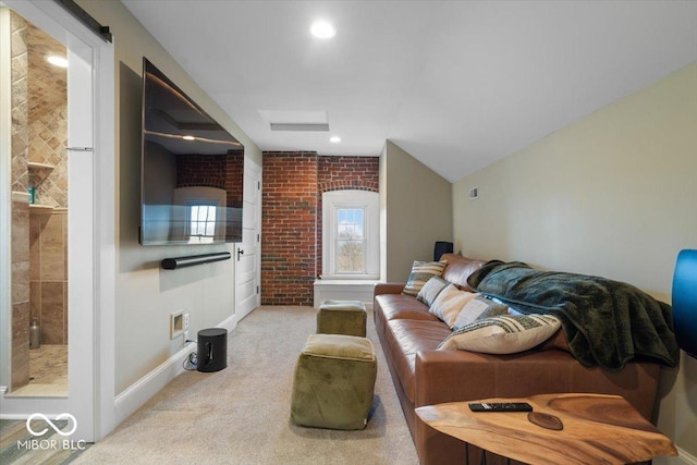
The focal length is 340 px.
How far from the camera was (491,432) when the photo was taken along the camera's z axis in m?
1.06

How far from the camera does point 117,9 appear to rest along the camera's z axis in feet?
6.42

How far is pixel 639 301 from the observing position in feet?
5.07

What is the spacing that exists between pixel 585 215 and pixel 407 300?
181 cm

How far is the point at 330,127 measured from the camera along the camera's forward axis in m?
4.16

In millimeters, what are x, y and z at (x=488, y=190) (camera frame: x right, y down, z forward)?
(1497, -454, 3615)

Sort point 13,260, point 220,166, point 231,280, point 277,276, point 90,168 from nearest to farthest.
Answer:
point 90,168 → point 13,260 → point 220,166 → point 231,280 → point 277,276

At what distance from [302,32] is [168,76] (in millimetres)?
1107

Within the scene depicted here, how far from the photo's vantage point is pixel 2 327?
81.7 inches

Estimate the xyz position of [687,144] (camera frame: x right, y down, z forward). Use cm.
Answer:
(149, -39, 148)

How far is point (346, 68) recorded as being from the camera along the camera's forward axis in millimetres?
2682

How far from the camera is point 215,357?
272cm

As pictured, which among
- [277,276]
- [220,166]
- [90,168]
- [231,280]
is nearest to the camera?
[90,168]

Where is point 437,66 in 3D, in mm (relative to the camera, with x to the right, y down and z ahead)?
(665, -1241, 2533)

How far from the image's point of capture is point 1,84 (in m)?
2.07

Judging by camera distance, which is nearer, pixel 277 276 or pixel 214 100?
pixel 214 100

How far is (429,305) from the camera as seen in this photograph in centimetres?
320

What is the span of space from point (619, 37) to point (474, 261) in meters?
2.05

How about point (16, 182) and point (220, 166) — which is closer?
point (16, 182)

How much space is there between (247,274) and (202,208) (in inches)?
84.6

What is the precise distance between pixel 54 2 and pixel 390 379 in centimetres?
292

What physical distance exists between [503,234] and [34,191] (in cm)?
430

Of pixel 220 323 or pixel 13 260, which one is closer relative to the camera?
pixel 13 260
